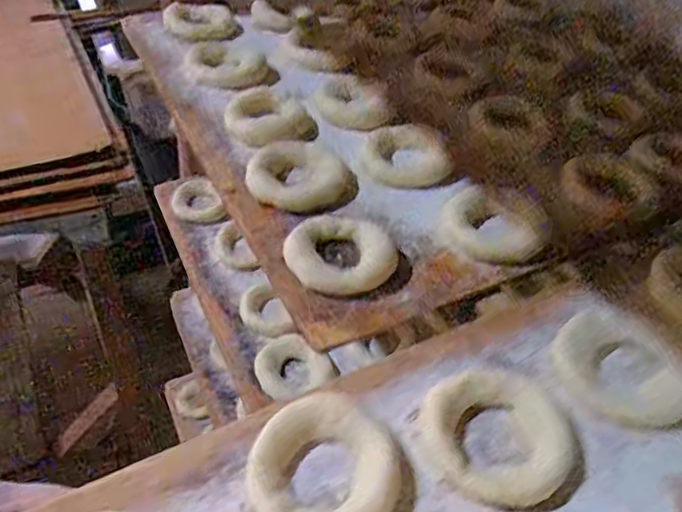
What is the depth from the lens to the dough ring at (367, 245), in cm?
34.5
